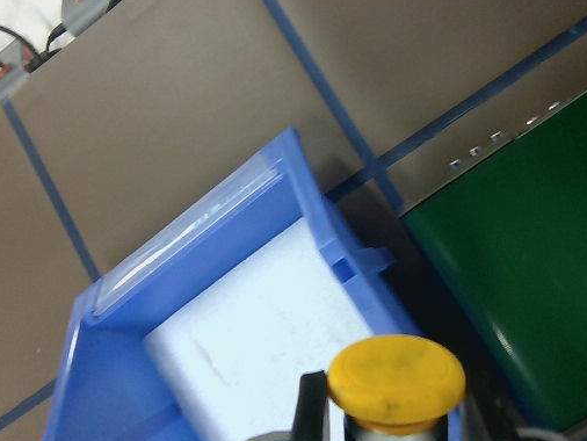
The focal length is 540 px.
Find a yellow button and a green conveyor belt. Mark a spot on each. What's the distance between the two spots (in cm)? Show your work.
Yellow button: at (396, 382), depth ≈ 14.4 cm
Green conveyor belt: at (573, 245), depth ≈ 29.7 cm
Difference in the image plane ≈ 11.4 cm
Depth difference = 29.7 − 14.4 = 15.3 cm
Total distance = √(difference in the image plane² + depth difference²) = √(11.4² + 15.3²) = 19.1 cm
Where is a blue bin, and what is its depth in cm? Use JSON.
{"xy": [117, 425], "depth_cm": 33.1}
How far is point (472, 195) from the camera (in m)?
0.309
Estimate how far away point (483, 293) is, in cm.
30.5
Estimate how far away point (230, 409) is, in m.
0.369
